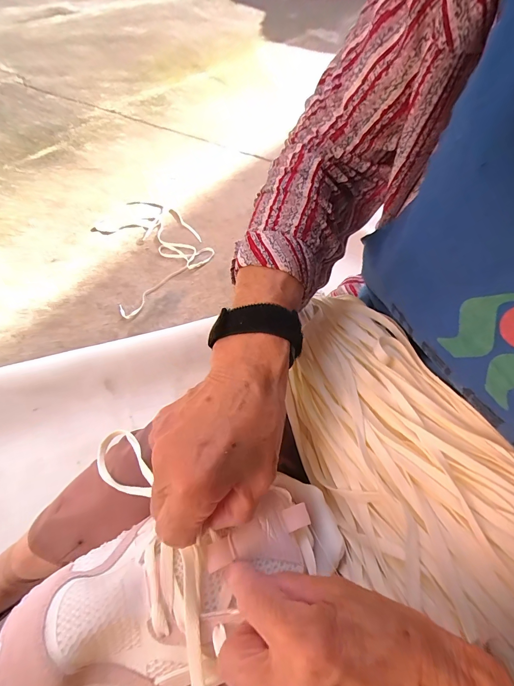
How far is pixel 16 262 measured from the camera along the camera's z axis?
110.3cm

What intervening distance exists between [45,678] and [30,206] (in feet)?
4.984

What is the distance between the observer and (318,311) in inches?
12.02

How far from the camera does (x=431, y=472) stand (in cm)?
23.9

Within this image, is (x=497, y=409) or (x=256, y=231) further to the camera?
(x=256, y=231)

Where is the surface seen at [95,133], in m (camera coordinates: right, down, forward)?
(-0.891, -1.159, 1.800)

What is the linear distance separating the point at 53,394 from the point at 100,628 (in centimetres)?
61.1

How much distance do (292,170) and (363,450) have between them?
22.1cm

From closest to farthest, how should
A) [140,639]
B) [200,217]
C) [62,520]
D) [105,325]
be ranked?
[140,639] → [62,520] → [105,325] → [200,217]

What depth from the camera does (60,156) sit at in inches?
63.83

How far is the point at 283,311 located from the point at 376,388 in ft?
0.362

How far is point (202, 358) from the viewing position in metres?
0.719

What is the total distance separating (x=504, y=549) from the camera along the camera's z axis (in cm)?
20.5

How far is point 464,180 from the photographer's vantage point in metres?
0.179

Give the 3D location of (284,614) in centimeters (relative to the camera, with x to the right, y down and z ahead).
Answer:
(1.3, 12.8, 15.5)

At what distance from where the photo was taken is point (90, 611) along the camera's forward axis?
189 mm

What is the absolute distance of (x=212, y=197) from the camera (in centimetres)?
123.6

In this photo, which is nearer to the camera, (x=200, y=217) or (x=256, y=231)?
(x=256, y=231)

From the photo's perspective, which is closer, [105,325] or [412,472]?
[412,472]

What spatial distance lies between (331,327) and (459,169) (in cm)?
15.0

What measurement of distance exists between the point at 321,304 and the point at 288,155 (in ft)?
0.423

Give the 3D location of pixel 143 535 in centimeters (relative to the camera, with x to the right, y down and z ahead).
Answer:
(-8.3, 14.1, 24.1)

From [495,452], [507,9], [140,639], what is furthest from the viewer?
[495,452]
